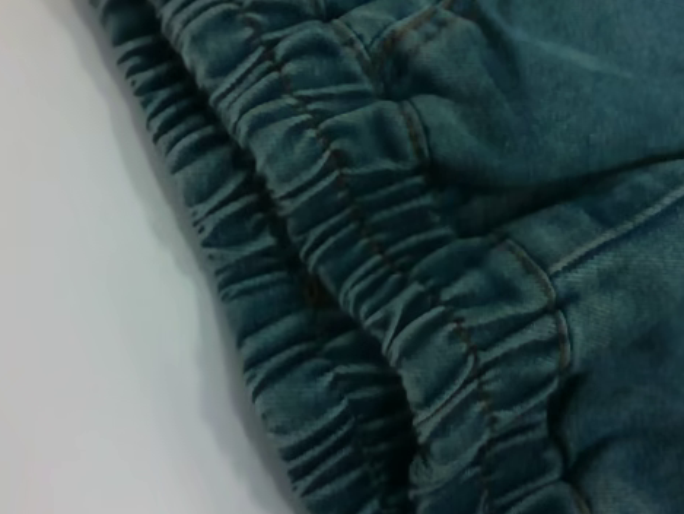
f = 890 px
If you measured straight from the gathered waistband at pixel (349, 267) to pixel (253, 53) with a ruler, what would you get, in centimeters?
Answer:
roughly 5.7 centimeters
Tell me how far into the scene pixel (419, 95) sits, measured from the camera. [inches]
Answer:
roughly 8.7 inches
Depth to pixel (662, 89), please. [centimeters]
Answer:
roughly 25.7 centimeters
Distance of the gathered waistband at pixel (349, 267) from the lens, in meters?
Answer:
roughly 0.200 meters
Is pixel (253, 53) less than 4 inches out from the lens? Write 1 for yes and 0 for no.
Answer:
0
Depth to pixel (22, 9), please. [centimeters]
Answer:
roughly 21.1 centimeters
